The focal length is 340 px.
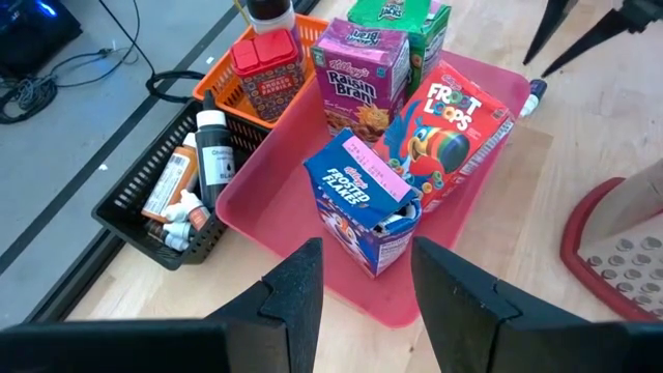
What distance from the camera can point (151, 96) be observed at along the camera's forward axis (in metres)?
1.594

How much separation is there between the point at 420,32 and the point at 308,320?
0.258m

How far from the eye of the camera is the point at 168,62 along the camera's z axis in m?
1.694

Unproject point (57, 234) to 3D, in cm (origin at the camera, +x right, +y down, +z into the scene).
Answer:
(-109.8, 17.8, 131.7)

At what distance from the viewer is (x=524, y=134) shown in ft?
1.154

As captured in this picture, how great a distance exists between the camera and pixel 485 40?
41.6cm

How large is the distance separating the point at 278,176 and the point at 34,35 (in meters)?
2.246

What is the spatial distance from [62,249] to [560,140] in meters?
1.617

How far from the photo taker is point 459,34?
0.426 metres

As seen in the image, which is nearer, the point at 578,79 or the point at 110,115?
the point at 578,79

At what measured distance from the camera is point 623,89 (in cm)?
36.2

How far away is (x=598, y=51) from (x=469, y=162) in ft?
0.893

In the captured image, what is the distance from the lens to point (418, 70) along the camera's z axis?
300 mm

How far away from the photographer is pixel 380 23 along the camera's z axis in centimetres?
28.1

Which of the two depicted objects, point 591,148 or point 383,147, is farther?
point 591,148

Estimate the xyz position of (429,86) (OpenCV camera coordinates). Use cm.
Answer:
(7.9, -8.6, 27.8)

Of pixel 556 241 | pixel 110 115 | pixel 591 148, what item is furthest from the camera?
pixel 110 115
